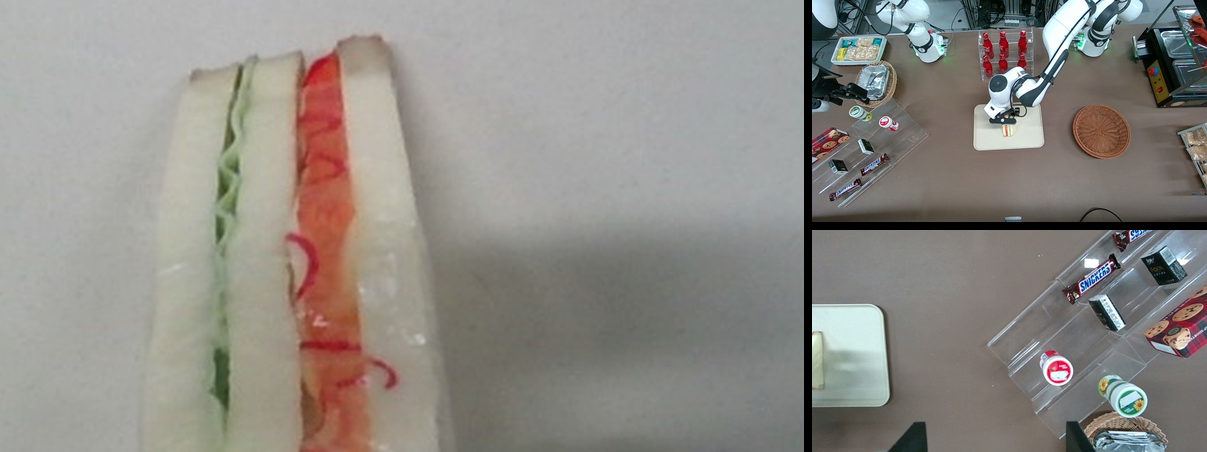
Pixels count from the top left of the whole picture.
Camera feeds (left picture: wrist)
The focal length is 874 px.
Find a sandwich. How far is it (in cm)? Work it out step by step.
Position in the image: (295, 374)
Edge pixels: (142, 406), (445, 406)
Apparent span = 445 - 142 = 303 px
Physical span ≈ 5.2 cm
Depth = focal length · physical span / apparent span = 874 · 5.2 / 303 = 15.0 cm
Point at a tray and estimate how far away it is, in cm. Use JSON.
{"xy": [730, 149], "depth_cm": 20.4}
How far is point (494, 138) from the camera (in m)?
0.206
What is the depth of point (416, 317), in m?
0.157
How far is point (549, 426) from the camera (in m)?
0.215
